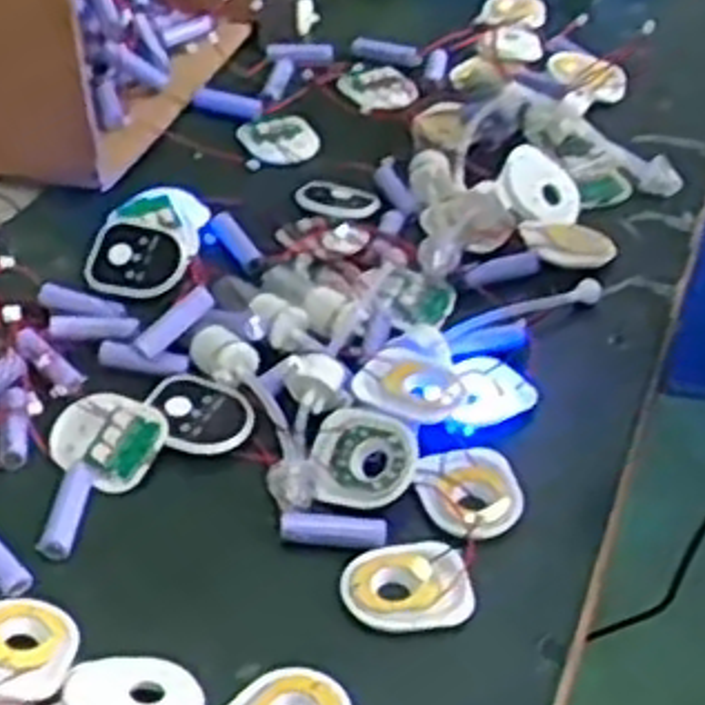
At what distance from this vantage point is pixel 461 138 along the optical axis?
832 mm

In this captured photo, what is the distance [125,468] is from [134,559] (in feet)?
0.155

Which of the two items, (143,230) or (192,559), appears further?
(143,230)

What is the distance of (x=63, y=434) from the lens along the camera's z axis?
25.22 inches

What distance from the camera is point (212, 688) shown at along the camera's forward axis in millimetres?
534

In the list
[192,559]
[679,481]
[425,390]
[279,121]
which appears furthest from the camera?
[679,481]

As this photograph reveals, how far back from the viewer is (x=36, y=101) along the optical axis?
771 millimetres

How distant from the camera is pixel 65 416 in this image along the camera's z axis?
64.2cm

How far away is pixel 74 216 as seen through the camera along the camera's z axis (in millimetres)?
777

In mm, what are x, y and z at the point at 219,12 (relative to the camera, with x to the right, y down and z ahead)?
(-101, -258, 969)

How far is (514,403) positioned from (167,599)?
8.20 inches

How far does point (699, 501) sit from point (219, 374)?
2.754 feet

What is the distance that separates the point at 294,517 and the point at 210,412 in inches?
3.52

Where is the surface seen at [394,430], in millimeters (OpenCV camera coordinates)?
(21, 38, 612)

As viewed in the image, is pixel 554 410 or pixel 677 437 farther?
pixel 677 437

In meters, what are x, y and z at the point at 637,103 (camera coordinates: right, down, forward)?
(0.206, -0.179, 0.927)

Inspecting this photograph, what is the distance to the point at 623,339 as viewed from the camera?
0.728 m

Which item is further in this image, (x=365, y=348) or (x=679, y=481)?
(x=679, y=481)

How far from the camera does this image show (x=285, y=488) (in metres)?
0.606

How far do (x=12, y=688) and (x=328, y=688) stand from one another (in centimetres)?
13.2

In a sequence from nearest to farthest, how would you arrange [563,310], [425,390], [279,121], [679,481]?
1. [425,390]
2. [563,310]
3. [279,121]
4. [679,481]

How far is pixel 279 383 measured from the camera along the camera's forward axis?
0.656 m

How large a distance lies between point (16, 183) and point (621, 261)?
1.260 ft
